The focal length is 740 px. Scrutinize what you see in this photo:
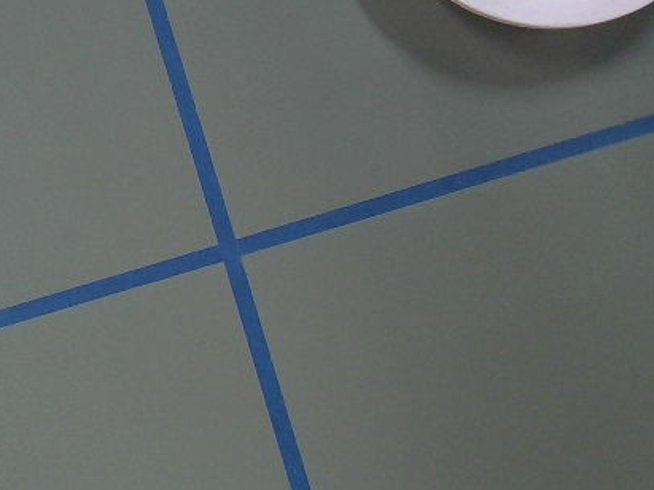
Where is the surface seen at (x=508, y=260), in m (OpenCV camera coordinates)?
(0.101, 0.009, 0.426)

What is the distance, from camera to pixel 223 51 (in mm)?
437

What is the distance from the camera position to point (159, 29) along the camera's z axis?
1.432 feet

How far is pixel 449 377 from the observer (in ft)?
1.353

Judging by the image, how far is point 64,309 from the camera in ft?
1.324

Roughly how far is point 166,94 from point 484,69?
0.607 feet

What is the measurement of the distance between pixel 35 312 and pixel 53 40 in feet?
0.529

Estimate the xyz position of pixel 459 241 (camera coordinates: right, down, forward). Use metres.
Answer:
(0.074, -0.002, 0.426)

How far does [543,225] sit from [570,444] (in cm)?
12.2

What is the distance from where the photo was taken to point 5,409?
1.284 ft

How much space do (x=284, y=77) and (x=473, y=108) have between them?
111 millimetres

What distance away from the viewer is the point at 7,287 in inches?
15.89

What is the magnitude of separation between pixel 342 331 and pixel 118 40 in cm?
21.5

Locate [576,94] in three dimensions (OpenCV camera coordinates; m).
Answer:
(0.143, -0.086, 0.446)

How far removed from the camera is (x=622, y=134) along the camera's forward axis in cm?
44.4

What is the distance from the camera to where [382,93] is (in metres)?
0.439

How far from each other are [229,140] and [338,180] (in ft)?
0.218

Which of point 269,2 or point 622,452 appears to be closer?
point 622,452

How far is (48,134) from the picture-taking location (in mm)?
421

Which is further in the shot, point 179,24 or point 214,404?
point 179,24

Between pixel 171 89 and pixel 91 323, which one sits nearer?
pixel 91 323
